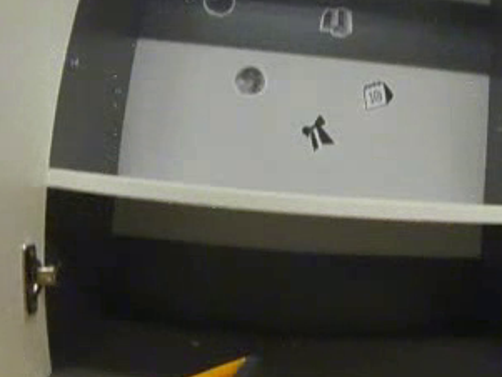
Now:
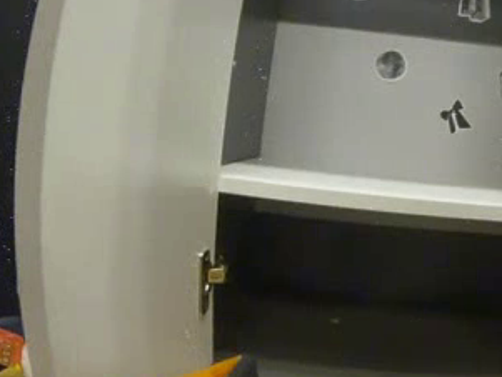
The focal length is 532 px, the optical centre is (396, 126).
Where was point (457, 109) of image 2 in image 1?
[319, 124]
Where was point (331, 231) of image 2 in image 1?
[190, 252]
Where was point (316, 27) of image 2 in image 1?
[176, 43]
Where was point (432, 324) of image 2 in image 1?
[299, 348]
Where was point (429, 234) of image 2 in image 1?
[293, 254]
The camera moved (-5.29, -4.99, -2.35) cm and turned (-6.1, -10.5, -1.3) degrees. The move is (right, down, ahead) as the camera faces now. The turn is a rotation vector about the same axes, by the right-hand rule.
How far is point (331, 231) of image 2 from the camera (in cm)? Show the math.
Same point in image 1: (190, 252)
Lens distortion: too large to triangulate
Depth ≈ 66.1 cm
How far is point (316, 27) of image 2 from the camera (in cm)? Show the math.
Same point in image 1: (176, 43)
Lens distortion: too large to triangulate
Depth ≈ 67.6 cm
